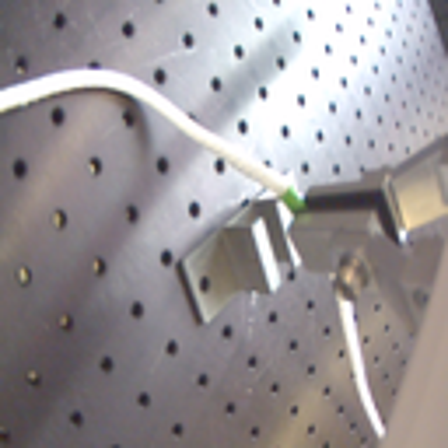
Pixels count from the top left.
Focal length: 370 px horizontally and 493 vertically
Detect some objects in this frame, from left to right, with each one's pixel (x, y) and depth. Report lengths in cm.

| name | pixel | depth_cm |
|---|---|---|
| white cable | [50, 85] | 13.9 |
| metal bracket | [246, 253] | 18.4 |

